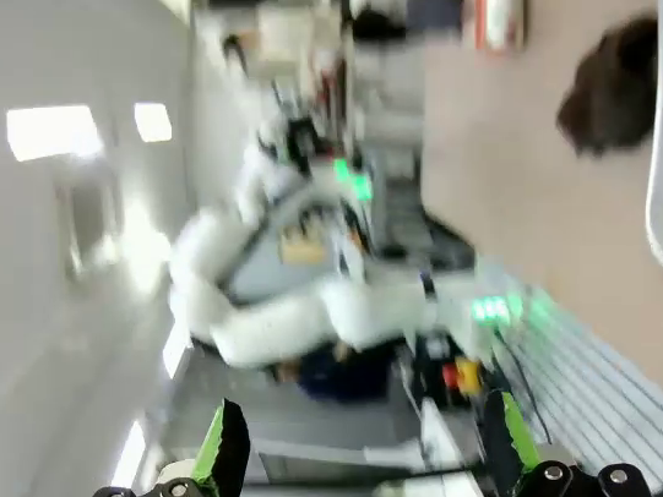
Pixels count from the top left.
1. Work out which of the point at (77,345) and the point at (359,418) is closer to the camera. Tell me briefly.
The nearer one is the point at (77,345).
2. The point at (582,240) and the point at (348,435): which is further from the camera? Tell me briefly.
Looks like the point at (348,435).
3. I need to know which of the point at (581,313) and the point at (381,261) is farther from the camera. Tell me briefly.
My answer is the point at (381,261).
4. Depth to the point at (416,260), please. Report lengths in m. Tell me briefly.
The depth is 2.49 m.
